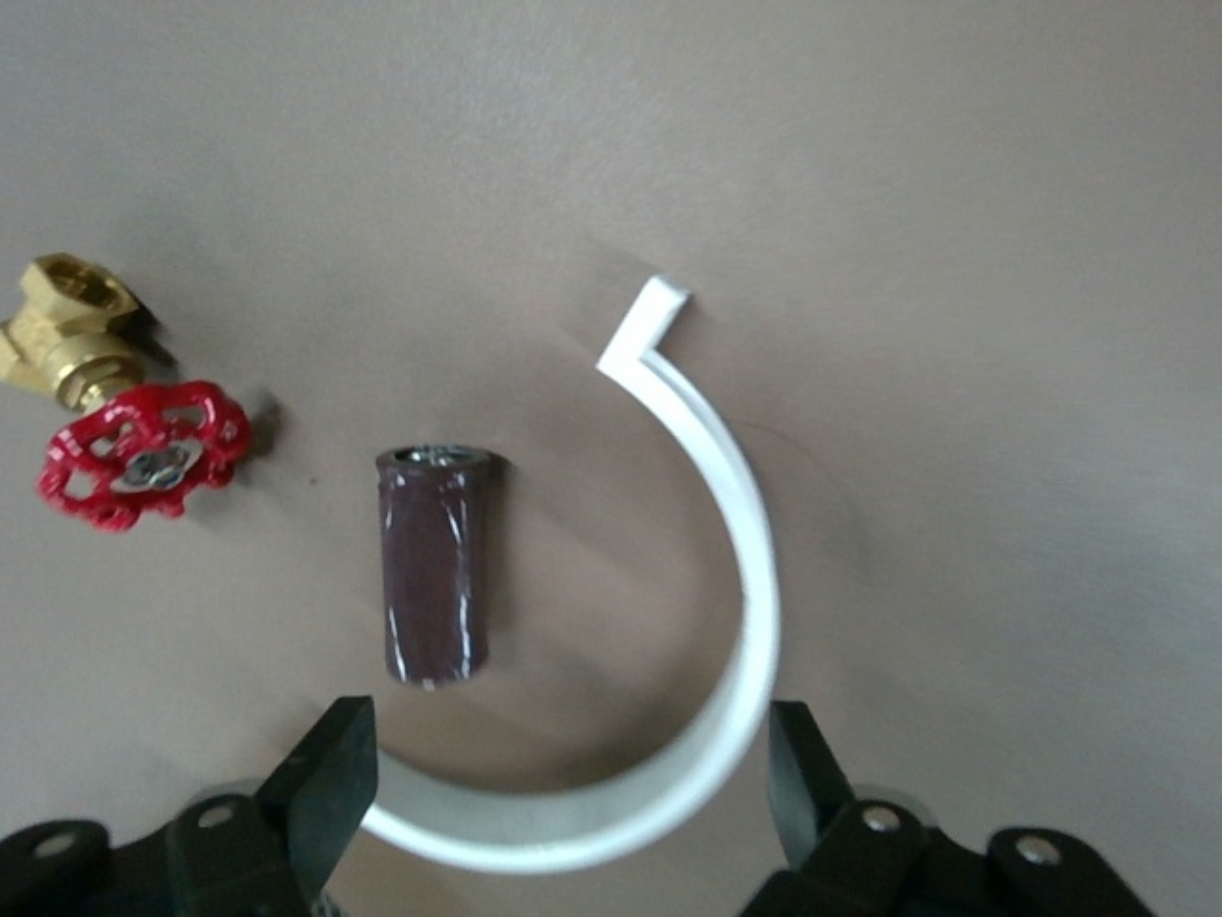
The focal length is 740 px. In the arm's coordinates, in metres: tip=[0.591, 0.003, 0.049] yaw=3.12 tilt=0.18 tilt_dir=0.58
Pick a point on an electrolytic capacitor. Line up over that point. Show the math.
Electrolytic capacitor: pixel (434, 566)
Going straight down, the gripper lands at: (610, 641)
Offset right in the image ≈ -0.043 m
Offset up in the image ≈ 0.029 m
Image right, in the arm's axes = (cos(yaw), sin(yaw)) = (cos(3.12), sin(3.12)) = (-1.000, 0.022)
Image up, in the arm's axes = (-sin(yaw), cos(yaw)) = (-0.022, -1.000)
Move = offset right × image right + offset up × image up = -0.043 × (-1.000, 0.022) + 0.029 × (-0.022, -1.000) = (0.042, -0.030) m
New position = tip + move = (0.591, 0.003) + (0.042, -0.030) = (0.633, -0.027) m
Length of the move = √(0.042² + (-0.030)²) = 0.052 m
Already lined up (within 0.02 m)? 0.052 ≥ 0.02, so no
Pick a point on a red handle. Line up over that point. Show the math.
Red handle: pixel (117, 411)
Going straight down, the gripper lands at: (610, 641)
Offset right in the image ≈ -0.114 m
Offset up in the image ≈ 0.074 m
Image right, in the arm's axes = (cos(yaw), sin(yaw)) = (cos(3.12), sin(3.12)) = (-1.000, 0.022)
Image up, in the arm's axes = (-sin(yaw), cos(yaw)) = (-0.022, -1.000)
Move = offset right × image right + offset up × image up = -0.114 × (-1.000, 0.022) + 0.074 × (-0.022, -1.000) = (0.112, -0.077) m
New position = tip + move = (0.591, 0.003) + (0.112, -0.077) = (0.703, -0.074) m
Length of the move = √(0.112² + (-0.077)²) = 0.136 m
Already lined up (within 0.02 m)? 0.136 ≥ 0.02, so no
